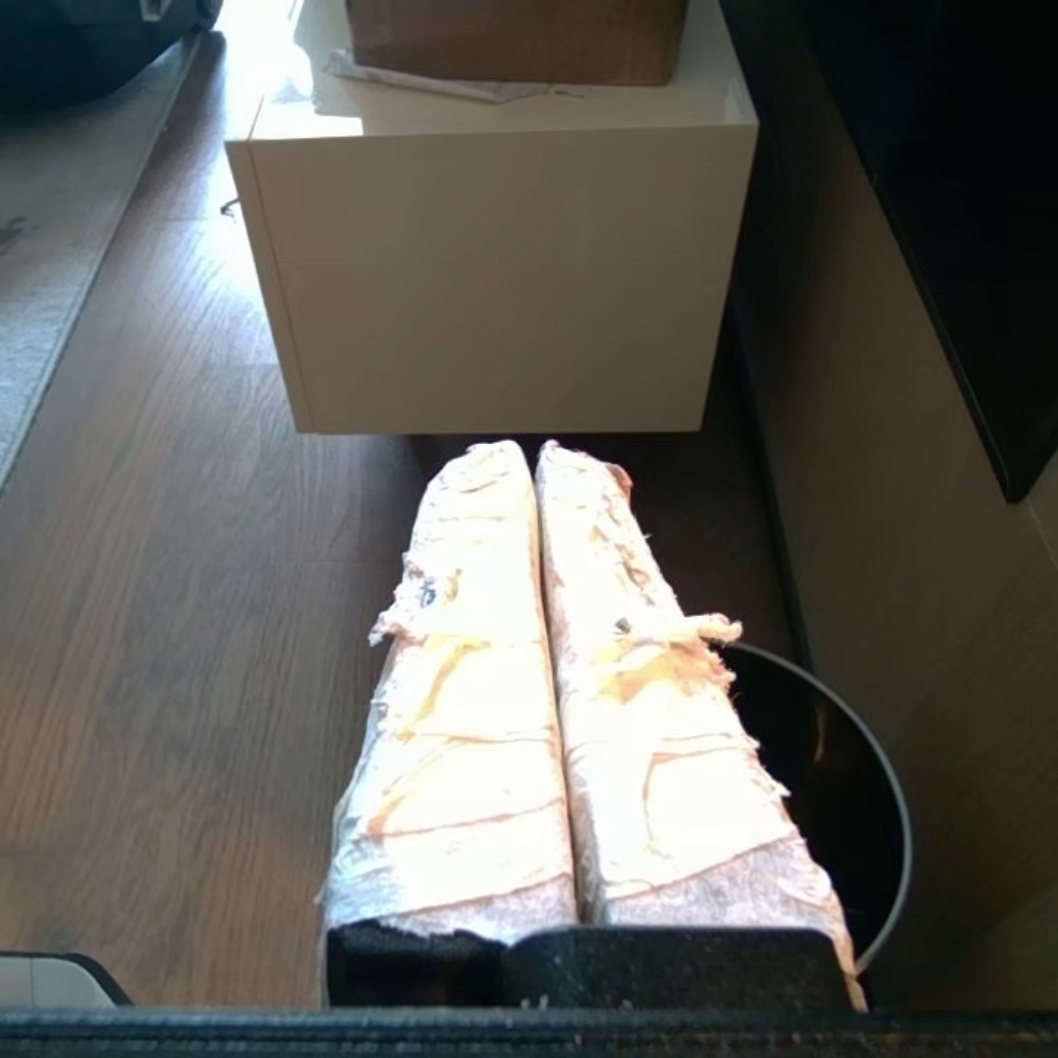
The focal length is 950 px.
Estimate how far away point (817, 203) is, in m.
0.787
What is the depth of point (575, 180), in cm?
70.2
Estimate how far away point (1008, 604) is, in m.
0.479
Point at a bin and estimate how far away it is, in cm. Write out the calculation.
Pixel: (833, 763)
Edges: (776, 655), (900, 922)
Span in the image = √((900 - 776)² + (922 - 655)²) = 294 px
True span ≈ 14.8 cm
Distance from the camera = focal length × true span / span in the image = 950 × 14.8 / 294 = 47.8 cm
